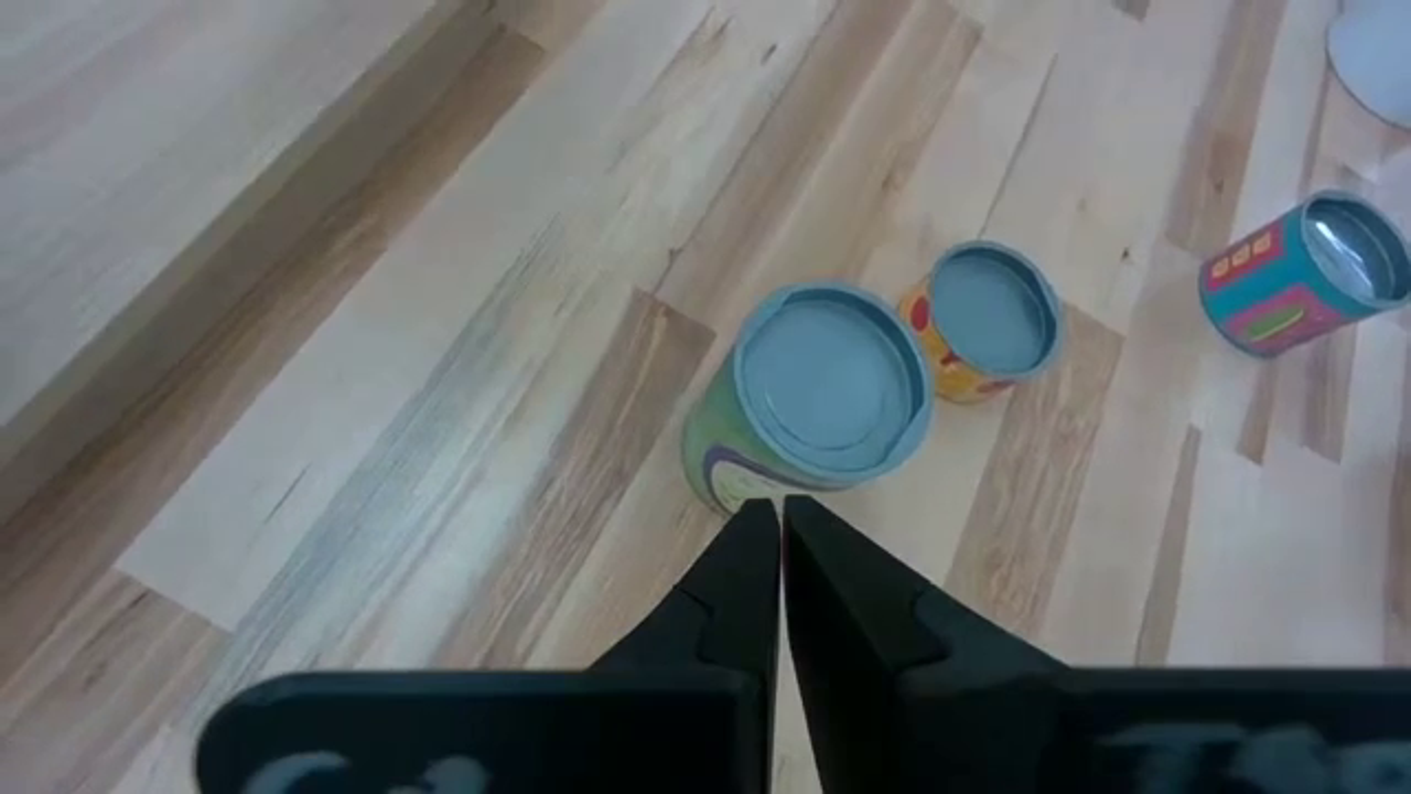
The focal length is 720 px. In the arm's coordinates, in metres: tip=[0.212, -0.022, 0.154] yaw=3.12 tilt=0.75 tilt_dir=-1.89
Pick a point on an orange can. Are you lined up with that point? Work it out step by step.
Orange can: at (982, 309)
Spot straight below the gripper: (622, 613)
Offset right in the image ≈ 0.147 m
Offset up in the image ≈ 0.126 m
Image right, in the arm's axes = (cos(yaw), sin(yaw)) = (cos(3.12), sin(3.12)) = (-1.000, 0.022)
Image up, in the arm's axes = (-sin(yaw), cos(yaw)) = (-0.022, -1.000)
Move = offset right * image right + offset up * image up = 0.147 * (-1.000, 0.022) + 0.126 * (-0.022, -1.000) = (-0.150, -0.123) m
New position = tip + move = (0.212, -0.022) + (-0.150, -0.123) = (0.062, -0.145) m
Distance to move = sqrt((-0.150)^2 + (-0.123)^2) = 0.194 m
Lined up (within 0.02 m)? 0.194 >= 0.02, so no
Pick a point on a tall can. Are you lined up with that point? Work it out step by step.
Tall can: at (810, 415)
Spot straight below the gripper: (622, 613)
Offset right in the image ≈ 0.044 m
Offset up in the image ≈ 0.053 m
Image right, in the arm's axes = (cos(yaw), sin(yaw)) = (cos(3.12), sin(3.12)) = (-1.000, 0.022)
Image up, in the arm's axes = (-sin(yaw), cos(yaw)) = (-0.022, -1.000)
Move = offset right * image right + offset up * image up = 0.044 * (-1.000, 0.022) + 0.053 * (-0.022, -1.000) = (-0.045, -0.052) m
New position = tip + move = (0.212, -0.022) + (-0.045, -0.052) = (0.167, -0.074) m
Distance to move = sqrt((-0.045)^2 + (-0.052)^2) = 0.069 m
Lined up (within 0.02 m)? 0.069 >= 0.02, so no
